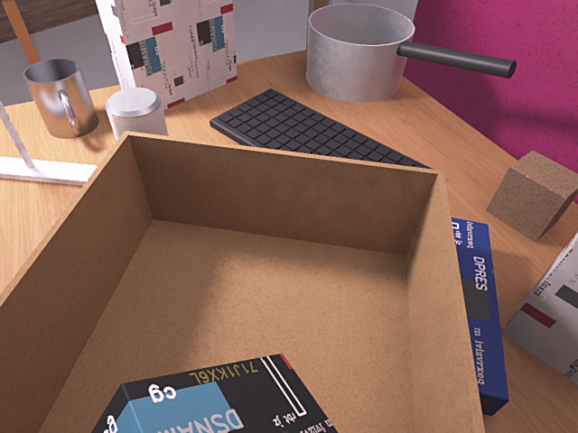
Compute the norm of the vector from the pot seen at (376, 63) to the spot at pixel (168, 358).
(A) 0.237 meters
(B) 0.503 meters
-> B
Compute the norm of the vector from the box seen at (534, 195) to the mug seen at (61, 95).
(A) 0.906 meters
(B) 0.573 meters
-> B
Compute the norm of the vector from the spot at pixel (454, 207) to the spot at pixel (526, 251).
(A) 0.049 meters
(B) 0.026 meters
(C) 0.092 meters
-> C
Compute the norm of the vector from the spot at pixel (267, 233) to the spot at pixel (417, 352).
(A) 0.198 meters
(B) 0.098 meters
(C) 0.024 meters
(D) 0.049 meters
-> A
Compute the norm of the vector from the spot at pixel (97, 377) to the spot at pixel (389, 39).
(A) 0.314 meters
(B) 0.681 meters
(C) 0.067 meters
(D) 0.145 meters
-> B
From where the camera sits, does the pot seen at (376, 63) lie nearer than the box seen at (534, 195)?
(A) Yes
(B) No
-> B
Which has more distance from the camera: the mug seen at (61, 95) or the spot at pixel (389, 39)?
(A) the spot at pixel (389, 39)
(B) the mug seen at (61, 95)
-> A
